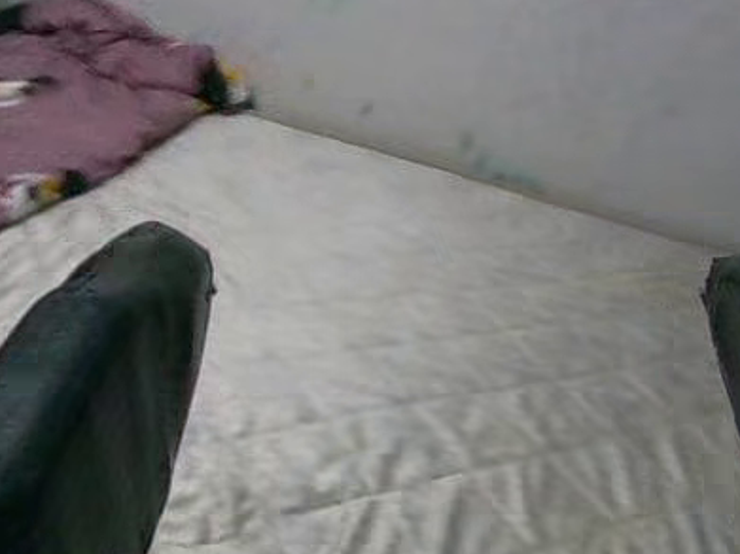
z offset the point at [161, 188] from the point at [466, 348]:
22.5 centimetres.
depth reading for the point at [10, 104]:
118.2 centimetres.
nearer item, the point at [237, 89] vs the point at [82, 203]:
The point at [82, 203].
